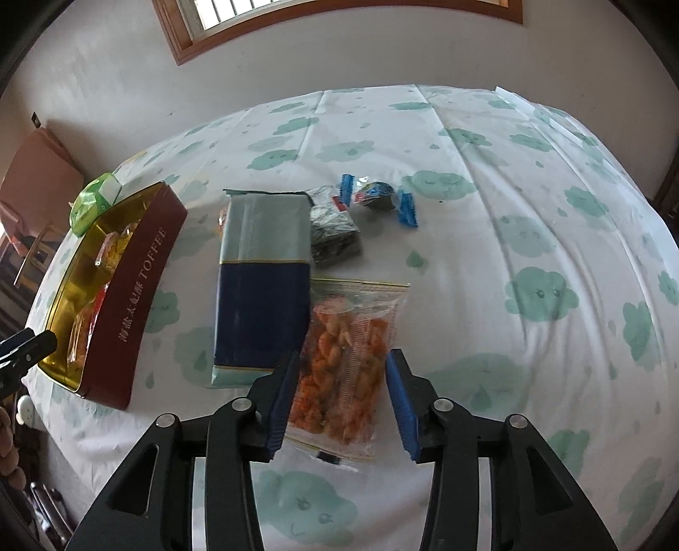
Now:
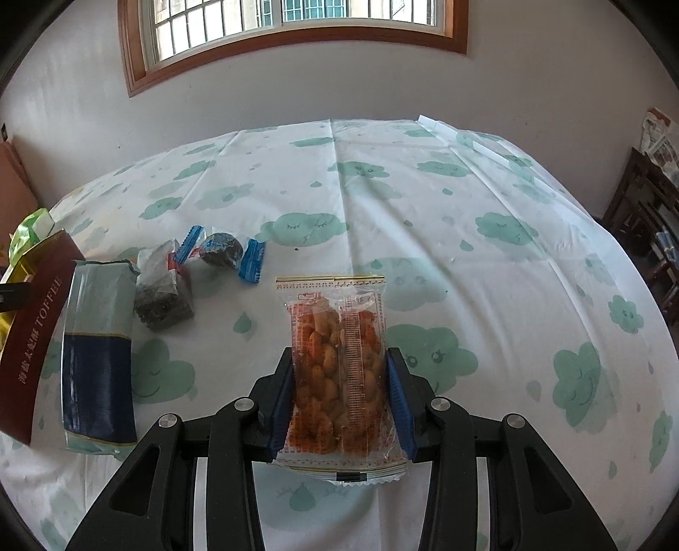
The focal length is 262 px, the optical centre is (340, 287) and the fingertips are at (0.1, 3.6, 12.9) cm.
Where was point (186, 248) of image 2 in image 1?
[346, 194]
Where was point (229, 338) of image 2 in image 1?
[404, 271]
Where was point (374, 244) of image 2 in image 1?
[499, 203]
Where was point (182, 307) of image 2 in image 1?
[356, 245]
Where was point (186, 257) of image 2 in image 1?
[350, 202]
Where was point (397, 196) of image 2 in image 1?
[504, 164]
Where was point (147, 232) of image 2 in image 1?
[266, 181]
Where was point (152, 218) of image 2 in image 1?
[266, 168]
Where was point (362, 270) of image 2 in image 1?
[496, 224]
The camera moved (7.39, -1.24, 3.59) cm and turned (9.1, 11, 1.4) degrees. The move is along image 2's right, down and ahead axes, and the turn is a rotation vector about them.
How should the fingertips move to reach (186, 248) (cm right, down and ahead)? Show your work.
Match in image 1: (346, 194)
Lens distortion: too large to triangulate
Depth by eye ≈ 15.8 cm
Right of the camera ≈ -10.7 cm
Down from the camera ≈ -2.7 cm
Offset = (right, down, depth) - fingertips = (-10.7, -2.7, 15.8) - (0.1, 3.6, 12.9) = (-10.8, -6.3, 2.9) cm
Between the fingers? no
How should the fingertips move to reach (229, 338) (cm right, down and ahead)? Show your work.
Match in image 1: (404, 271)
Lens distortion: too large to triangulate
Depth by eye ≈ 13.9 cm
Right of the camera ≈ -6.3 cm
Down from the camera ≈ 2.9 cm
Offset = (right, down, depth) - fingertips = (-6.3, 2.9, 13.9) - (0.1, 3.6, 12.9) = (-6.4, -0.7, 1.0) cm
Between the fingers? no
